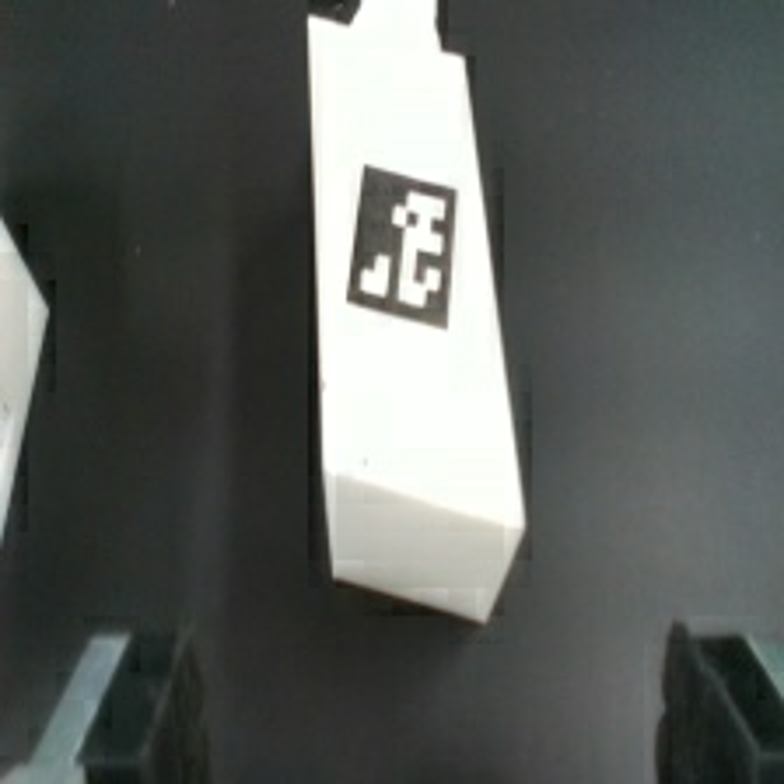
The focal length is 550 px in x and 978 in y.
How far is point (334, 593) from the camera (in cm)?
12.4
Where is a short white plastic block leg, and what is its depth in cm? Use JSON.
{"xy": [421, 491], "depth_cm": 9.4}
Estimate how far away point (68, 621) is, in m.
0.119
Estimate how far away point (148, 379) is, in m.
0.136
